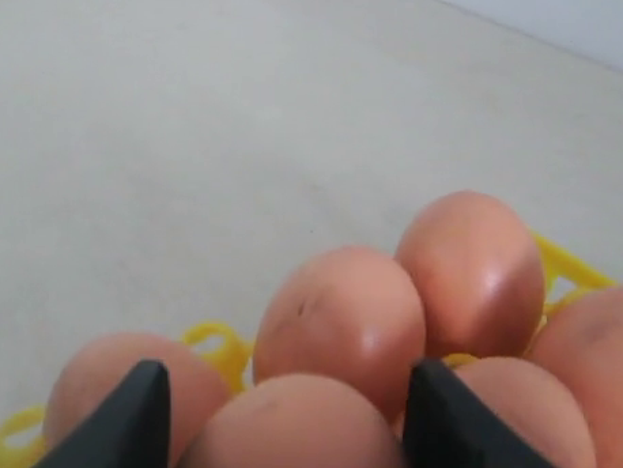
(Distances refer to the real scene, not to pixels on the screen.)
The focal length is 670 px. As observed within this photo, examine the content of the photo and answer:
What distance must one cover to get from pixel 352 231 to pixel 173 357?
160 mm

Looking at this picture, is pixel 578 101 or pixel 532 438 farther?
pixel 578 101

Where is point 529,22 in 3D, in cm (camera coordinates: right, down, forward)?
(15.4, -15.0, 48.1)

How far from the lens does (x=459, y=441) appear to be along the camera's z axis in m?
0.09

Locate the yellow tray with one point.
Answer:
(210, 347)

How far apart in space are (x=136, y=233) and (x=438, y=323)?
166mm

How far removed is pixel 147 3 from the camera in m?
0.56

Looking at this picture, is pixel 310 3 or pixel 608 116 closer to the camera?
pixel 608 116

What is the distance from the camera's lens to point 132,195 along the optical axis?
13.12 inches

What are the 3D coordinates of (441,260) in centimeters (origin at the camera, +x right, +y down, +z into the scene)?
(3.8, 0.8, 19.7)

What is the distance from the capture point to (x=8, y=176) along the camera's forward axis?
350mm

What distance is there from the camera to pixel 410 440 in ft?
0.39

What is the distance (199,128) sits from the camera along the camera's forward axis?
38.7cm

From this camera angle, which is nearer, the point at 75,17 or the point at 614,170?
the point at 614,170

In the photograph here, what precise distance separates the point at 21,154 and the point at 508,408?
31.5cm

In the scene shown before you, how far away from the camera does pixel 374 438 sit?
10.1cm

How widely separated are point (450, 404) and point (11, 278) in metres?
0.24

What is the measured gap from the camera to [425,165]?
34.9cm
